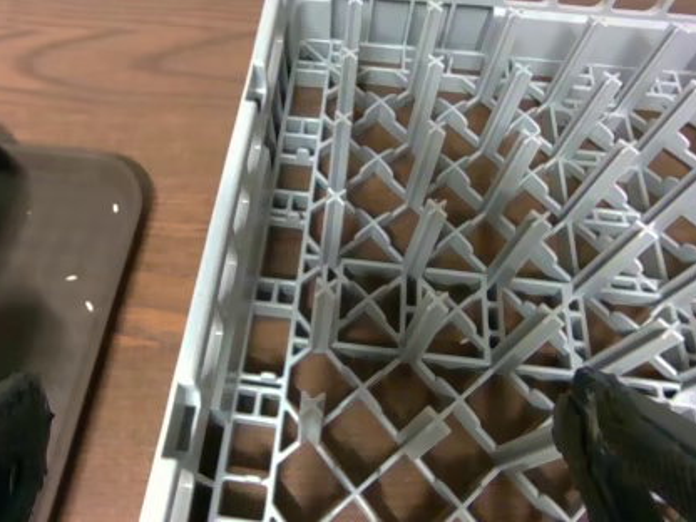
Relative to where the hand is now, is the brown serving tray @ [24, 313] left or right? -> Left for the brown serving tray @ [24, 313].
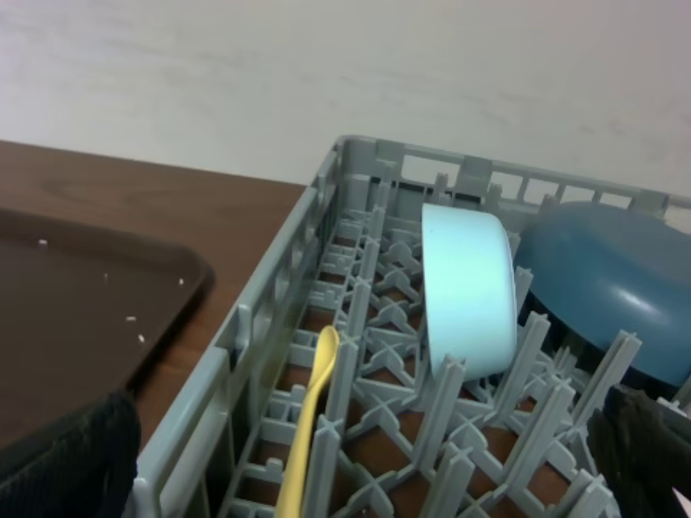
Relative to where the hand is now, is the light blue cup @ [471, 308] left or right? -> Right for the light blue cup @ [471, 308].
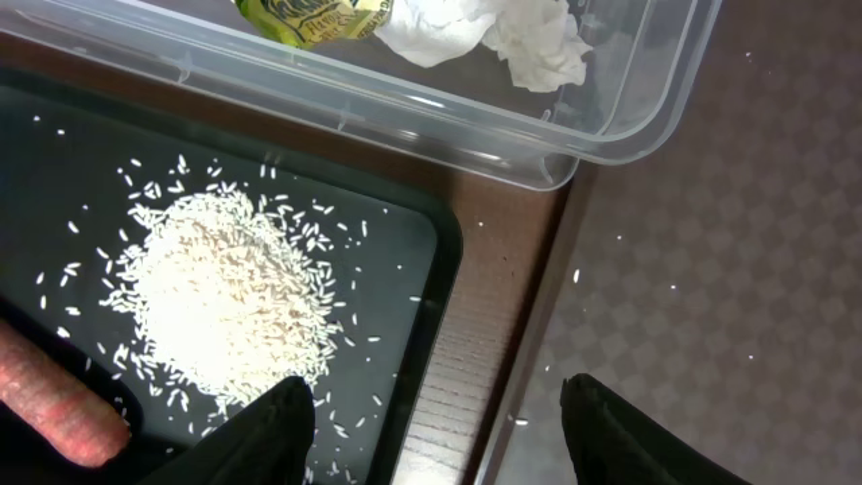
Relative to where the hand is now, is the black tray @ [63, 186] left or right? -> Left for the black tray @ [63, 186].
